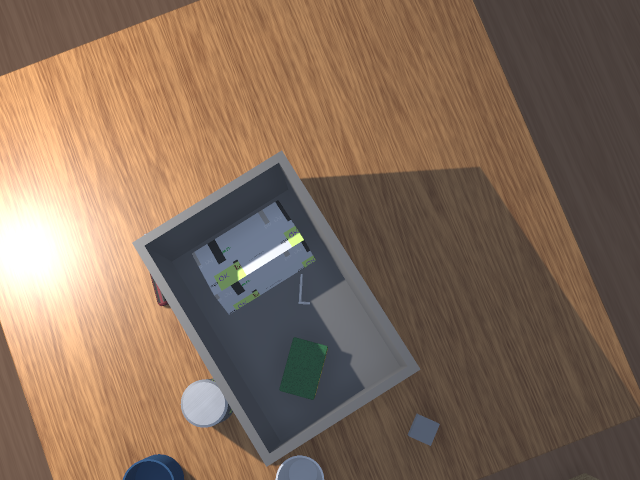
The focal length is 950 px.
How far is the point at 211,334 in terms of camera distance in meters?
1.543

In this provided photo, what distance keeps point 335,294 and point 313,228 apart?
117 millimetres

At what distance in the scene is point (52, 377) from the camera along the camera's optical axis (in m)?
1.604

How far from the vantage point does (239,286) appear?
1518 millimetres

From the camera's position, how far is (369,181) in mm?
1630

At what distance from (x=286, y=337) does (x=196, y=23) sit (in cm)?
57.3

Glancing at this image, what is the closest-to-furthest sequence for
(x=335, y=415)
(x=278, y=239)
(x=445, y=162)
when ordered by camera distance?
(x=335, y=415), (x=278, y=239), (x=445, y=162)

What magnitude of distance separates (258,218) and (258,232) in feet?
0.091

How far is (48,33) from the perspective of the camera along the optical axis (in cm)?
253.5

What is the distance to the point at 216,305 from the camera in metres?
1.608

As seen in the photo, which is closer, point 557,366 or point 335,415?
point 335,415

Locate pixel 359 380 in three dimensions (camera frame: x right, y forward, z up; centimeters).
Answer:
(6.6, 158.4, -23.3)

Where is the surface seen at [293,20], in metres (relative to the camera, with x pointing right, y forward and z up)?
(-0.046, 1.672, 0.385)

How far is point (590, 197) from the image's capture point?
7.977 ft

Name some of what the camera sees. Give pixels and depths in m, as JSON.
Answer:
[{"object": "box", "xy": [253, 257], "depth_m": 1.523}, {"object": "sponge", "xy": [303, 368], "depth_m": 1.554}]

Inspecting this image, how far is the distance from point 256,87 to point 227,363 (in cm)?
48.4

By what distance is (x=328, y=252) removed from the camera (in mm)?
1604
